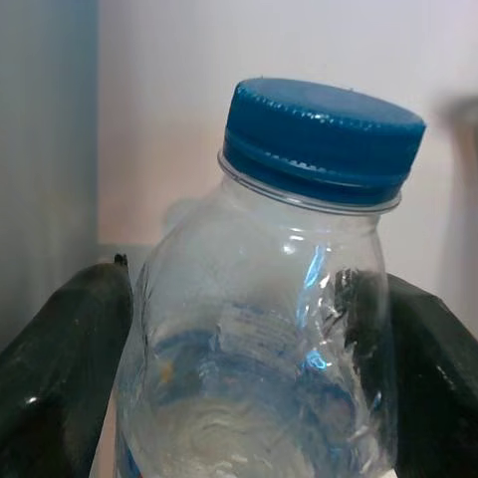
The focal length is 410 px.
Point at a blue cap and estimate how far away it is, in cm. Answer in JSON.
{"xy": [319, 134], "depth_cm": 6.0}
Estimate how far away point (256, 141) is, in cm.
6.3
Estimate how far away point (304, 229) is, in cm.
7.4
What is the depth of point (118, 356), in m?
0.083
